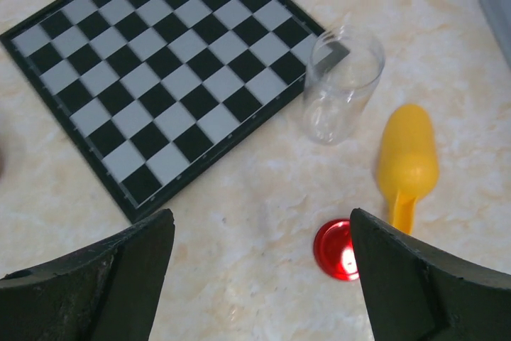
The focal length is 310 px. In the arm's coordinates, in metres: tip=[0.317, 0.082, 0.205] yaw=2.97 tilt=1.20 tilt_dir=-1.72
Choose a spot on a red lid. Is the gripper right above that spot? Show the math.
Red lid: pixel (333, 248)
Going straight down, the gripper lands at: (275, 248)
Offset right in the picture ≈ 0.059 m
Offset up in the picture ≈ -0.001 m
Picture right, in the arm's axes = (cos(yaw), sin(yaw)) = (cos(2.97), sin(2.97)) = (-0.985, 0.171)
Picture up, in the arm's axes = (-sin(yaw), cos(yaw)) = (-0.171, -0.985)
Move = offset right × picture right + offset up × picture up = 0.059 × (-0.985, 0.171) + (-0.001) × (-0.171, -0.985) = (-0.058, 0.011) m
Target = tip + move = (0.317, 0.082) + (-0.058, 0.011) = (0.259, 0.093) m
Length of the move = √((-0.058)² + 0.011²) = 0.059 m
Lined up (within 0.02 m)? 0.059 ≥ 0.02, so no
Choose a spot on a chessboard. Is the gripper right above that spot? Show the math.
Chessboard: pixel (160, 76)
Going straight down, the gripper lands at: (275, 248)
Offset right in the picture ≈ -0.136 m
Offset up in the picture ≈ 0.198 m
Picture right, in the arm's axes = (cos(yaw), sin(yaw)) = (cos(2.97), sin(2.97)) = (-0.985, 0.171)
Picture up, in the arm's axes = (-sin(yaw), cos(yaw)) = (-0.171, -0.985)
Move = offset right × picture right + offset up × picture up = -0.136 × (-0.985, 0.171) + 0.198 × (-0.171, -0.985) = (0.100, -0.218) m
Target = tip + move = (0.317, 0.082) + (0.100, -0.218) = (0.417, -0.136) m
Length of the move = √(0.100² + (-0.218)²) = 0.240 m
Lined up (within 0.02 m)? 0.240 ≥ 0.02, so no
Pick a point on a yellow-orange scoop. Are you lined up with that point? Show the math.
Yellow-orange scoop: pixel (408, 163)
Going straight down, the gripper lands at: (275, 248)
Offset right in the picture ≈ 0.135 m
Offset up in the picture ≈ 0.079 m
Picture right, in the arm's axes = (cos(yaw), sin(yaw)) = (cos(2.97), sin(2.97)) = (-0.985, 0.171)
Picture up, in the arm's axes = (-sin(yaw), cos(yaw)) = (-0.171, -0.985)
Move = offset right × picture right + offset up × picture up = 0.135 × (-0.985, 0.171) + 0.079 × (-0.171, -0.985) = (-0.146, -0.055) m
Target = tip + move = (0.317, 0.082) + (-0.146, -0.055) = (0.171, 0.027) m
Length of the move = √((-0.146)² + (-0.055)²) = 0.156 m
Lined up (within 0.02 m)? 0.156 ≥ 0.02, so no
